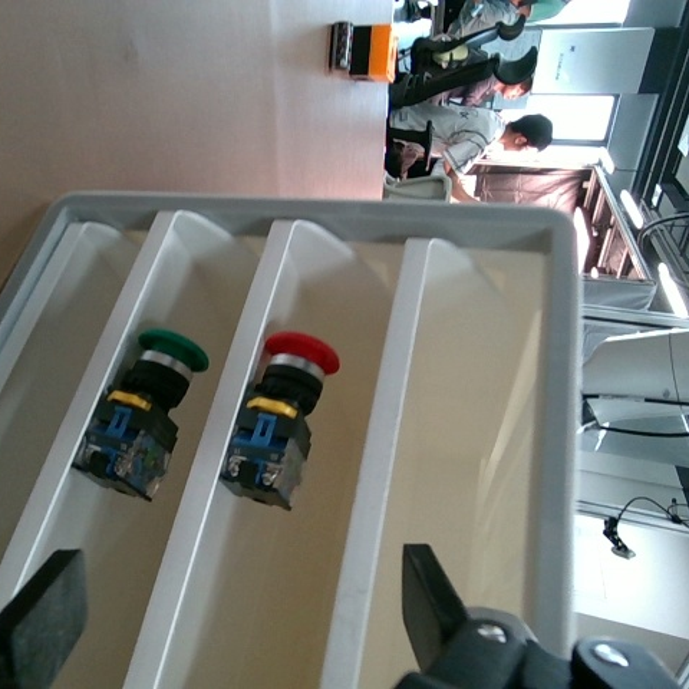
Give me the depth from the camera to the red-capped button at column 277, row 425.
About 24.4 cm
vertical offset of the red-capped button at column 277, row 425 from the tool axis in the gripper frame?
2.2 cm up
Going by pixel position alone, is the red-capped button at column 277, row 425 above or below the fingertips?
Above
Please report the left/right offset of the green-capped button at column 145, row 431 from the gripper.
5.1 cm to the left
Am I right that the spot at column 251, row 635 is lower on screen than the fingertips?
Yes
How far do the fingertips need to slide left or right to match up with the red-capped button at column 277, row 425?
0.9 cm to the right
